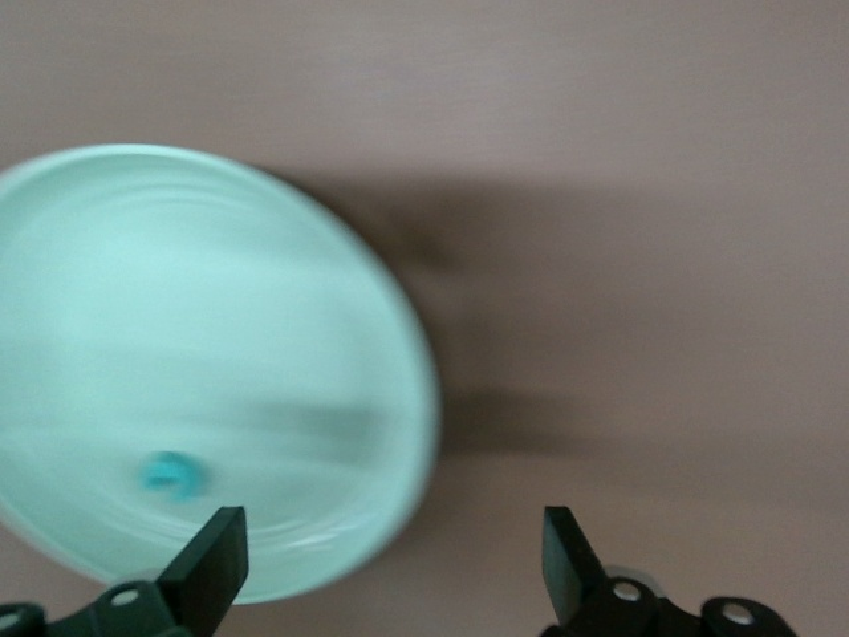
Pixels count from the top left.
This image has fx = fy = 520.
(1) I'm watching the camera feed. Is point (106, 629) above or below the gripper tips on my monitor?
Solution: Point (106, 629) appears below the gripper tips in the image.
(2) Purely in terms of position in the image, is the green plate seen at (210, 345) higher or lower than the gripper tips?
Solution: The green plate seen at (210, 345) is higher in the image.
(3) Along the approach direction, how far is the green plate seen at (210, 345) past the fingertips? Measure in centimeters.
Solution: About 5.2cm along the axis.
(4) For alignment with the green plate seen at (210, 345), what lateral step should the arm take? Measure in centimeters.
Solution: Just about 8.0cm to the left.
